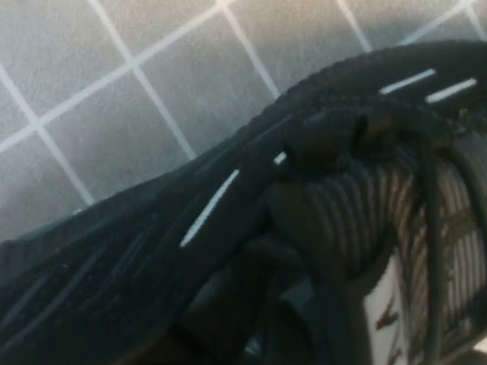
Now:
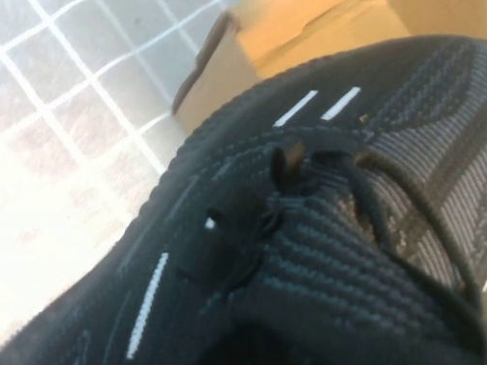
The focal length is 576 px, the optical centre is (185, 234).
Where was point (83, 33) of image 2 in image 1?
out of view
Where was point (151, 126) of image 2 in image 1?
out of view
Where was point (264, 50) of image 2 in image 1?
out of view
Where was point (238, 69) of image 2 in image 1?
out of view
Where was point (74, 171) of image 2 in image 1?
out of view
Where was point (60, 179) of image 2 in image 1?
out of view
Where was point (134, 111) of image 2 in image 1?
out of view
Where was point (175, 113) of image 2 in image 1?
out of view
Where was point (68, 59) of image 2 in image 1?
out of view
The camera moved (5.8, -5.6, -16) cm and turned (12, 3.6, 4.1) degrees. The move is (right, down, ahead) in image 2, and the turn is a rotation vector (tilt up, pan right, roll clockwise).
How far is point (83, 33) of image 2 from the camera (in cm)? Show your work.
Match in image 1: out of view, so can't triangulate
Depth ≈ 40.4 cm
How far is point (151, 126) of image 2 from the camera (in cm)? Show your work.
Match in image 1: out of view, so can't triangulate
Depth ≈ 40.4 cm
